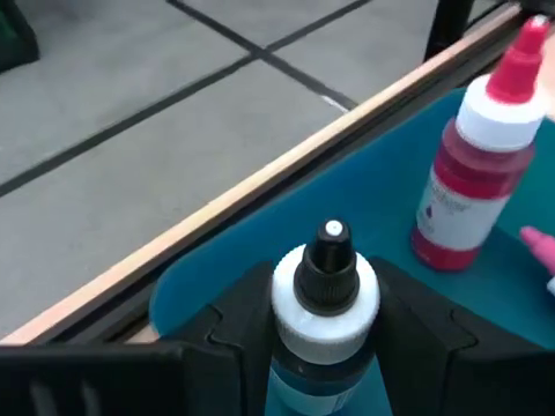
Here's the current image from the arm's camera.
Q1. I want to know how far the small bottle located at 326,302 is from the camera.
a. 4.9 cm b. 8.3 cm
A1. b

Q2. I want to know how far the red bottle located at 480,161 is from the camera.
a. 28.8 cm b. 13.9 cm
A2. b

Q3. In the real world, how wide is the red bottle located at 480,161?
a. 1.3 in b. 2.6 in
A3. a

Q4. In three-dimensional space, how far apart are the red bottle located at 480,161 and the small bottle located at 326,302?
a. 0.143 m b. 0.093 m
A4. b

